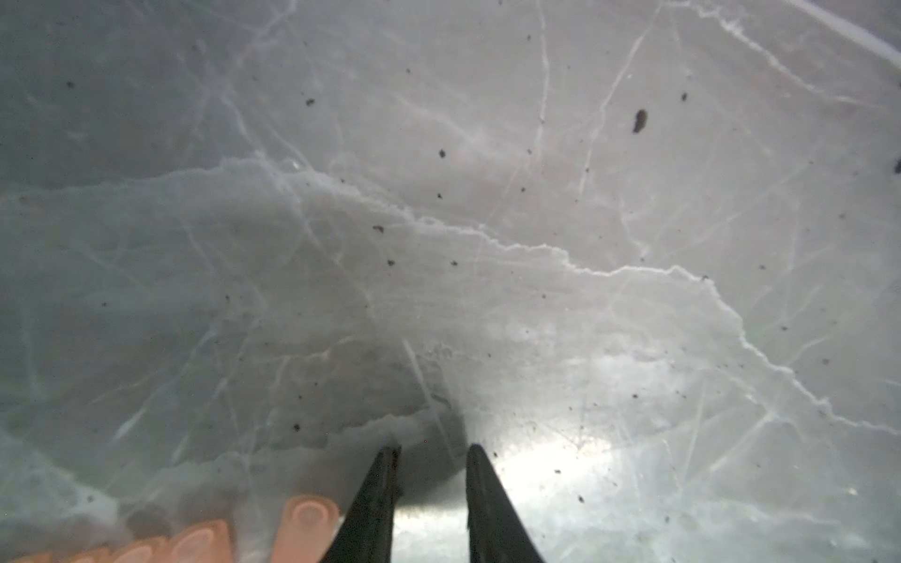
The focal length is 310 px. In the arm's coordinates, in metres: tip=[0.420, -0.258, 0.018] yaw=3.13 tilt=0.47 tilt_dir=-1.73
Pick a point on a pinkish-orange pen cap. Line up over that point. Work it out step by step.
Pinkish-orange pen cap: pixel (305, 536)
Going straight down, the gripper lands at: (428, 458)
Error right in the picture ≈ -0.038 m
Error up in the picture ≈ -0.020 m
Picture right, in the arm's axes = (cos(yaw), sin(yaw)) = (cos(3.13), sin(3.13)) = (-1.000, 0.012)
Picture up, in the arm's axes = (-sin(yaw), cos(yaw)) = (-0.012, -1.000)
Move = error right × picture right + error up × picture up = -0.038 × (-1.000, 0.012) + (-0.020) × (-0.012, -1.000) = (0.038, 0.020) m
Target = tip + move = (0.420, -0.258) + (0.038, 0.020) = (0.458, -0.238) m
Distance to move = √(0.038² + 0.020²) = 0.043 m
Lined up to begin with (within 0.02 m)? 0.043 ≥ 0.02, so no
